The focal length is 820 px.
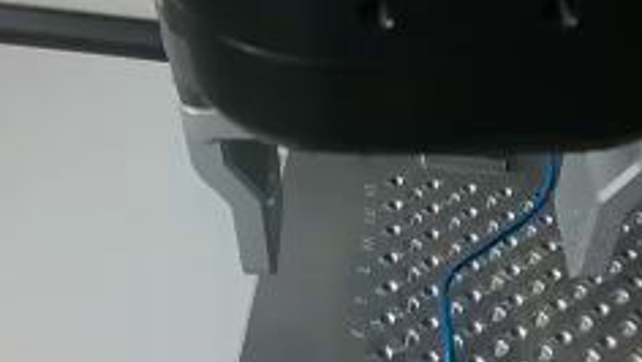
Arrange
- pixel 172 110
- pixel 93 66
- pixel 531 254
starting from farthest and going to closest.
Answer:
pixel 93 66 > pixel 172 110 > pixel 531 254

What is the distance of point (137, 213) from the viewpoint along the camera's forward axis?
443 millimetres

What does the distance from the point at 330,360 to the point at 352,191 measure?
0.374 ft

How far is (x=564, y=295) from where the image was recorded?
38.8cm

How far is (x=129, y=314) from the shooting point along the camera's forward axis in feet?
1.26

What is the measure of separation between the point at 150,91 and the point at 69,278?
6.77 inches

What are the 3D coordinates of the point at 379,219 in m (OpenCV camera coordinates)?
(0.030, 0.020, 0.426)

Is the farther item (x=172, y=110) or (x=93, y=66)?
(x=93, y=66)

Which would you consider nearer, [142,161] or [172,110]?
[142,161]

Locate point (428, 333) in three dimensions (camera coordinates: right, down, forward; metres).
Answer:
(0.048, 0.069, 0.367)

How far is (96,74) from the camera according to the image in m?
0.55

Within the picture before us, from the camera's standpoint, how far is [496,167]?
46.2 centimetres

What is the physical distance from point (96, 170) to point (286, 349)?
177 mm

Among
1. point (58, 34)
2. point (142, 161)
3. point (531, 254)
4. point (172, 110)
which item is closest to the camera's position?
point (531, 254)

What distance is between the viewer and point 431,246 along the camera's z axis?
1.349ft

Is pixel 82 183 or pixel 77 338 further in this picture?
pixel 82 183

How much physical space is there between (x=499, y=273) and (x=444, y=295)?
0.04 m

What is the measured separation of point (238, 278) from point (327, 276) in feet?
0.15

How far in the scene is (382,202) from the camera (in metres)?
0.44

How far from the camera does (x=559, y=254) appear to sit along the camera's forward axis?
411mm

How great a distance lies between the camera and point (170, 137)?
1.637ft

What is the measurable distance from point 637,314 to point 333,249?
0.15 metres

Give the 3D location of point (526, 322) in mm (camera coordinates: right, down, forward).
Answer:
(95, 65, 374)
